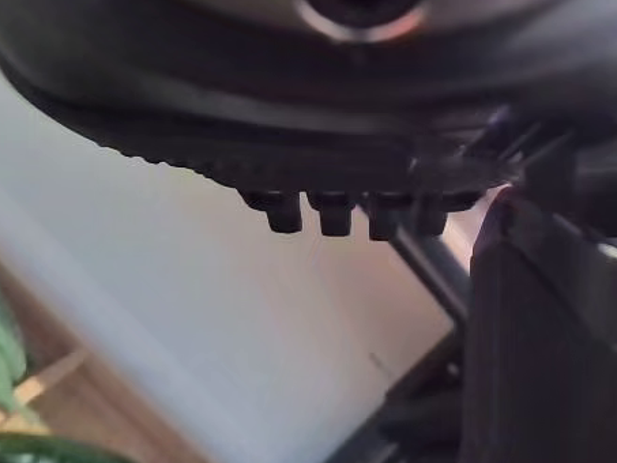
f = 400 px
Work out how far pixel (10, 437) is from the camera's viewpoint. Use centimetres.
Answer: About 35.0cm.
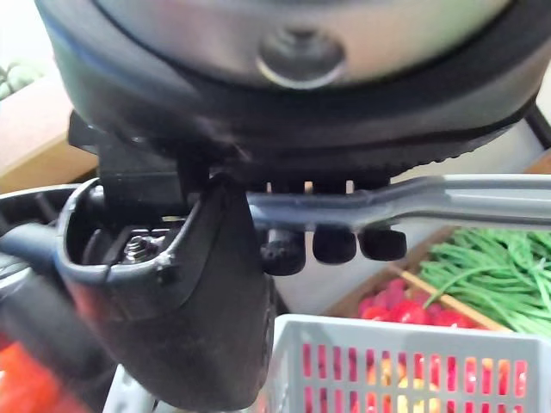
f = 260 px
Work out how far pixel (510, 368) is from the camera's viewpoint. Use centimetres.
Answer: About 22.4cm.
